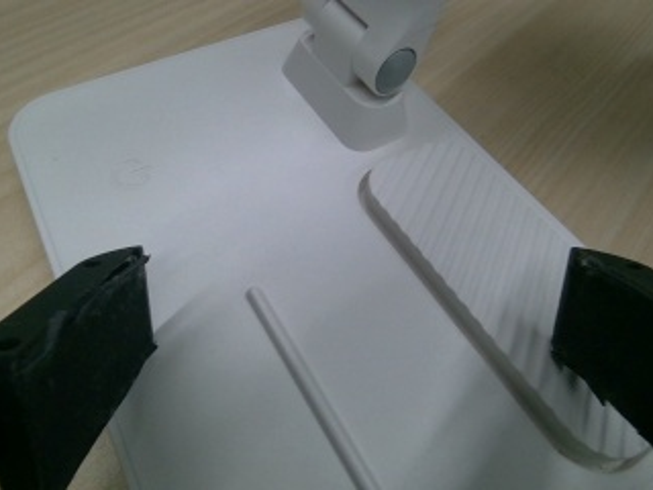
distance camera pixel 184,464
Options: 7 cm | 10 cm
10 cm

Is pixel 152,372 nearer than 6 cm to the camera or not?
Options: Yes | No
No

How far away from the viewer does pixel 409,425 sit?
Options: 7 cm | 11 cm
11 cm

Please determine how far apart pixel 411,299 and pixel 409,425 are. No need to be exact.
3 cm

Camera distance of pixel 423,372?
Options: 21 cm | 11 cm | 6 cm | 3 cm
11 cm

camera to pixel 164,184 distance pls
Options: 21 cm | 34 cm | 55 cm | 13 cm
13 cm

